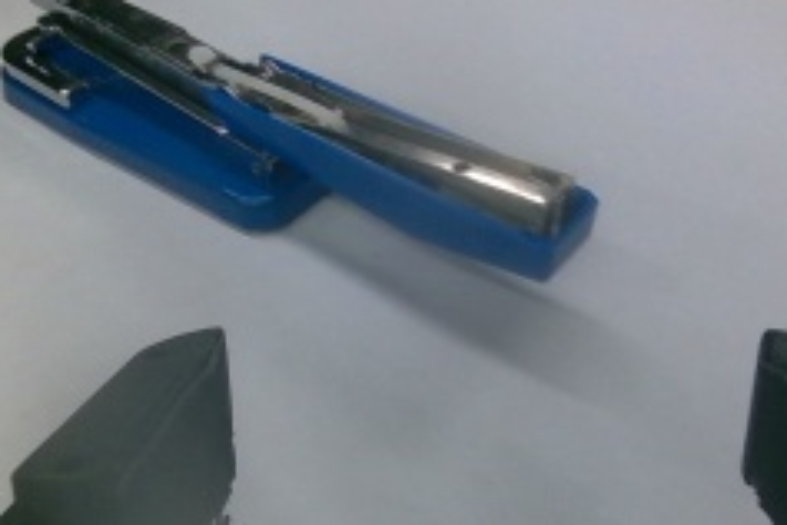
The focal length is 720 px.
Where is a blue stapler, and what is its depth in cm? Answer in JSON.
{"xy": [257, 137], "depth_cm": 20.3}
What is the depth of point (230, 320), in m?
0.188
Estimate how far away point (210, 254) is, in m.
0.204
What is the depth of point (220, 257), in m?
0.203
